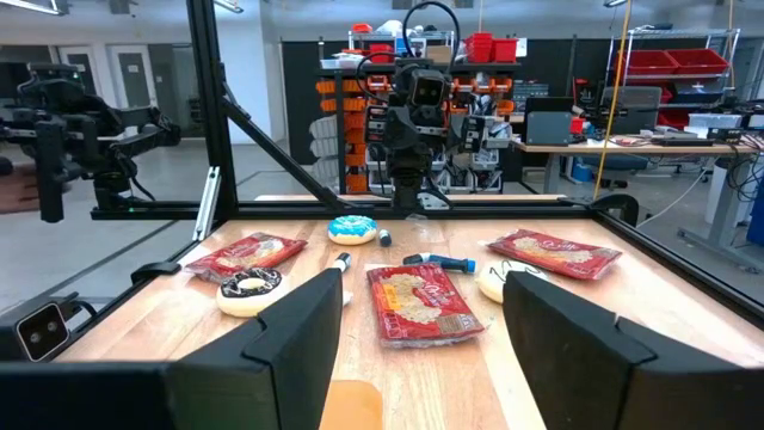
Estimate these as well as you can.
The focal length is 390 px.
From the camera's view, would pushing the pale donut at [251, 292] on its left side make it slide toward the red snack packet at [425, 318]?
yes

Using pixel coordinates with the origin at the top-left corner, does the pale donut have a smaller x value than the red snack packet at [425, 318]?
yes

